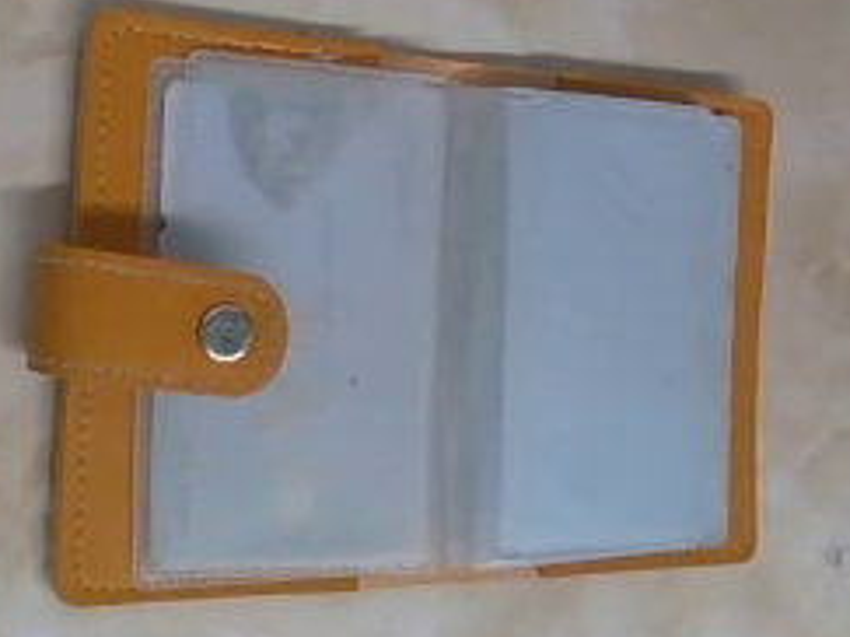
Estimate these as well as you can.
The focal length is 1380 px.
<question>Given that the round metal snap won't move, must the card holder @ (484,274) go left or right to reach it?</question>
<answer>left</answer>
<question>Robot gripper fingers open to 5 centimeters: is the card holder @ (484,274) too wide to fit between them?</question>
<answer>yes</answer>
